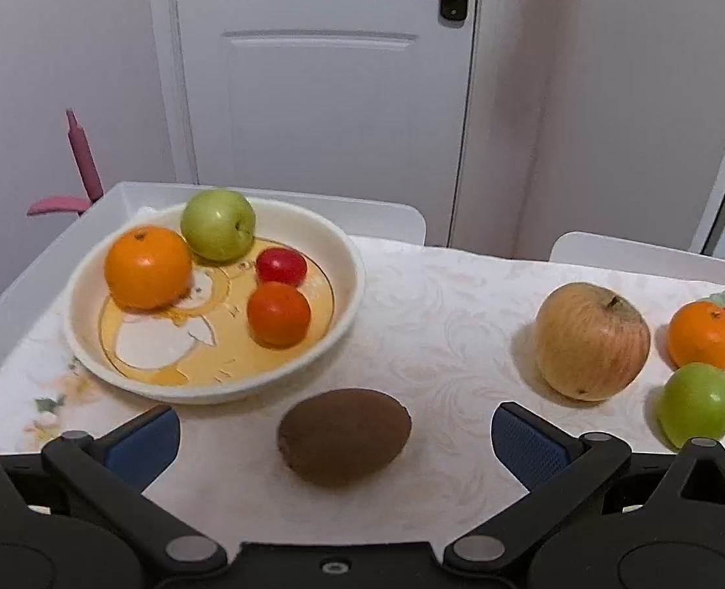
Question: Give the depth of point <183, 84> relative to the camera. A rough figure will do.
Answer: Somewhere near 121 centimetres.

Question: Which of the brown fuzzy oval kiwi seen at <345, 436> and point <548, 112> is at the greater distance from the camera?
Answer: Point <548, 112>, by depth.

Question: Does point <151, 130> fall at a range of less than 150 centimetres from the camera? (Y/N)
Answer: Y

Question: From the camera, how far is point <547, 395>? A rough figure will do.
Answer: Depth: 28 centimetres.

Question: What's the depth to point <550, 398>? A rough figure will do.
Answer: The depth is 28 centimetres.

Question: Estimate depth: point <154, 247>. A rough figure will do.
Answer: Depth: 30 centimetres.

